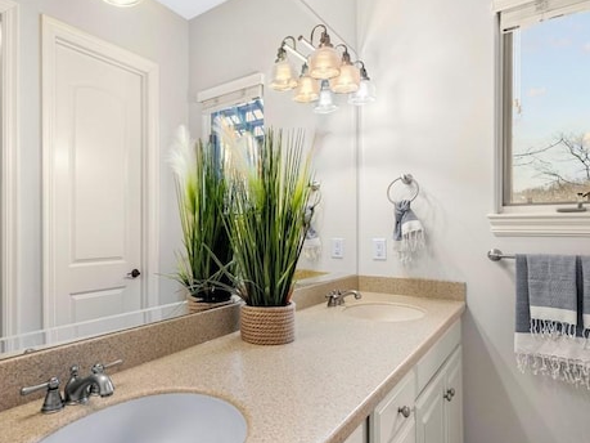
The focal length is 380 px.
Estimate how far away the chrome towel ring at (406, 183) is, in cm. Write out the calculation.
Edge pixels: (385, 191), (420, 191)
Actual size ≈ 17.5 cm
Size in the image = 420 − 385 = 35 px
Distance = focal length × actual size ÷ size in the image = 380 × 17.5 ÷ 35 = 190.0 cm
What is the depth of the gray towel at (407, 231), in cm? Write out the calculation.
Edge pixels: (406, 199), (405, 263)
Actual size ≈ 32.1 cm
Size in the image = √((406 − 405)² + (263 − 199)²) = 64 px
Distance = focal length × actual size ÷ size in the image = 380 × 32.1 ÷ 64 = 190.6 cm
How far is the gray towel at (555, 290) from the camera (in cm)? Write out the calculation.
Edge pixels: (551, 254), (552, 333)
Actual size ≈ 31.0 cm
Size in the image = √((552 − 551)² + (333 − 254)²) = 79 px
Distance = focal length × actual size ÷ size in the image = 380 × 31.0 ÷ 79 = 149.1 cm
